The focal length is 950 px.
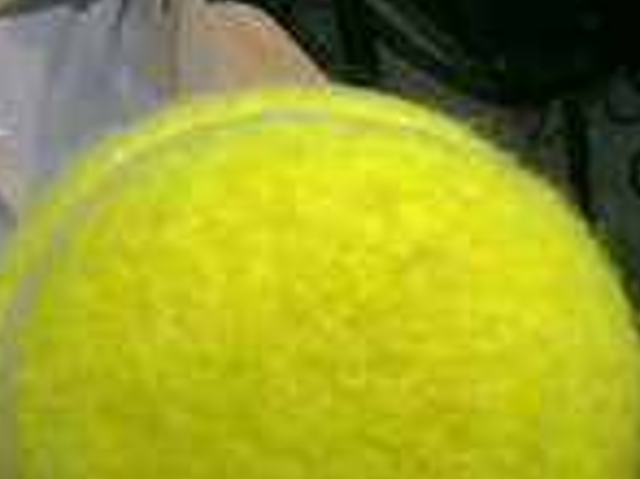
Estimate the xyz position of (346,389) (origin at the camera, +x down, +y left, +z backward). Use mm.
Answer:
(11, -2, -70)

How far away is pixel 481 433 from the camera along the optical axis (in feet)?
0.24

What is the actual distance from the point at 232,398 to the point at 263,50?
51.2 cm

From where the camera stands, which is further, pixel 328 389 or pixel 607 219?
pixel 607 219

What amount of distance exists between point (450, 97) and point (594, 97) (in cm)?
28.3

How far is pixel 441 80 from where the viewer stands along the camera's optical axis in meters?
1.66

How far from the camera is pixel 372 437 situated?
0.07 meters

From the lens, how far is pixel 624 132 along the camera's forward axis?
1700 mm

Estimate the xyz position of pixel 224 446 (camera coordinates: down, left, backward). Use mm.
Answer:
(15, 7, -69)

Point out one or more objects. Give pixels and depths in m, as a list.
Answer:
- tennis ball [298,441]: 0.069 m

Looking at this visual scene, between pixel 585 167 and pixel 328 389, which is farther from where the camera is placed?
pixel 585 167

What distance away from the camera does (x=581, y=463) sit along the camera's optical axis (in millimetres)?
76

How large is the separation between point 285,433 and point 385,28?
5.436 ft

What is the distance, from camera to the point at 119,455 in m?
0.07

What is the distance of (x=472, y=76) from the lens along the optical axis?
166.6 cm

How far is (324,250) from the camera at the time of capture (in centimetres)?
7.3

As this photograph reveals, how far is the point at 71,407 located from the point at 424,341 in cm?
2.8
